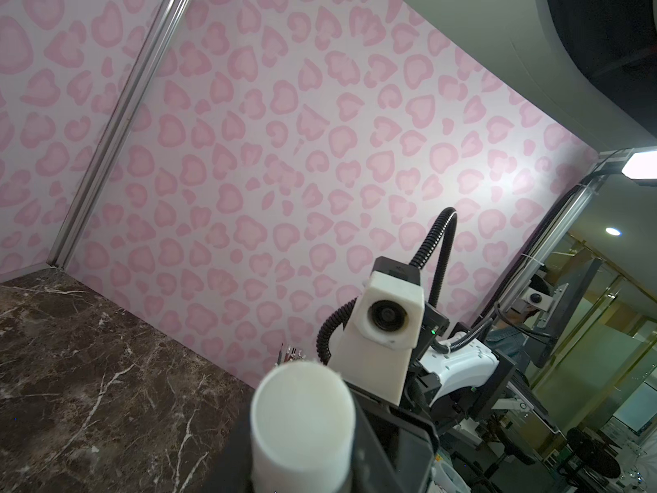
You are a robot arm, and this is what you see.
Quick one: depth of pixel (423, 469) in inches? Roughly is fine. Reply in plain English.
Maybe 3 in.
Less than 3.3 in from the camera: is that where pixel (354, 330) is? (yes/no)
No
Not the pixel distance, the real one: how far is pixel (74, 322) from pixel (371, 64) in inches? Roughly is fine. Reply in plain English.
It's about 33 in.
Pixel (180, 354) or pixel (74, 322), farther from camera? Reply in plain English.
Pixel (180, 354), by depth.
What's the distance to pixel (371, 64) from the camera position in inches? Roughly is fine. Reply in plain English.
That's 26 in.
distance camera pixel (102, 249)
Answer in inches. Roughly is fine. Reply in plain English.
Estimated at 26 in.
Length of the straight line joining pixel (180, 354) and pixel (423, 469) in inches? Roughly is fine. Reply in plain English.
The distance is about 28 in.
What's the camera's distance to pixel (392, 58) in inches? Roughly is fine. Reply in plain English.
The camera is 26 in from pixel (392, 58).
